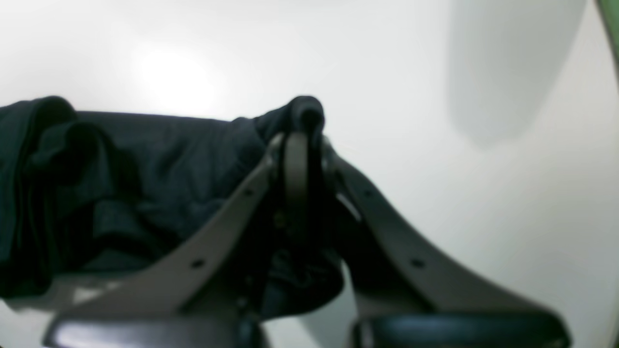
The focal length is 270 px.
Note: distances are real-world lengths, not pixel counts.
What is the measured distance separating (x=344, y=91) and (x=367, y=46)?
45 millimetres

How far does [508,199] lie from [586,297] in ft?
0.285

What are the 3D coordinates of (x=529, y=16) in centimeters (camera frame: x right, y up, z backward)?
(18.9, 13.6, -22.4)

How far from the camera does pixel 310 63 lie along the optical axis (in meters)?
0.223

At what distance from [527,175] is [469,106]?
68 millimetres

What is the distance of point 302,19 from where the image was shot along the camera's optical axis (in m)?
0.230

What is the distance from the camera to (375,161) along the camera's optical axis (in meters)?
0.207

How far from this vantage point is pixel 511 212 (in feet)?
0.651

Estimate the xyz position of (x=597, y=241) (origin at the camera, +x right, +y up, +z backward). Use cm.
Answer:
(21.5, -5.0, -19.4)

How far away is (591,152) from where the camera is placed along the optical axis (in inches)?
8.04

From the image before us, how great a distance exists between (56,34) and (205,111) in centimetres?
15.9

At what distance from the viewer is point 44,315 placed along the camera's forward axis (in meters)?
0.180

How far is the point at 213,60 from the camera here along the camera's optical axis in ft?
0.737

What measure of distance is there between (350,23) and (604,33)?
0.218 m

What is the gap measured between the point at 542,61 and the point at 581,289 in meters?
0.180

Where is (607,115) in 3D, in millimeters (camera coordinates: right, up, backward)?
(240, 48, -209)

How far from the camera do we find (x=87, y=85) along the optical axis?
222mm

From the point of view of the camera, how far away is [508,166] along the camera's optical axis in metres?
0.204
